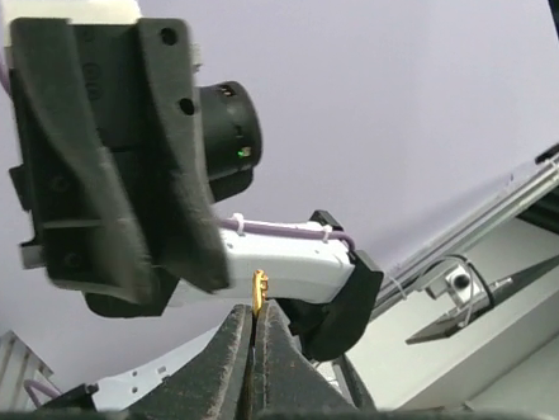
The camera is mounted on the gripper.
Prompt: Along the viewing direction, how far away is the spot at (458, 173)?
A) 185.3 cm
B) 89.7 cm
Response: B)

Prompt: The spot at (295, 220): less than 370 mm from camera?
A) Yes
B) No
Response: B)

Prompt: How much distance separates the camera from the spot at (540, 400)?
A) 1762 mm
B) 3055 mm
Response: B)

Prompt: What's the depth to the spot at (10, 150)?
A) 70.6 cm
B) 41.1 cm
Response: A)

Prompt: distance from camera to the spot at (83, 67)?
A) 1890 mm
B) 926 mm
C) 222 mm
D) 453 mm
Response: C)

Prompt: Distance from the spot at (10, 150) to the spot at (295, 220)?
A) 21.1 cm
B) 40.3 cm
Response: B)

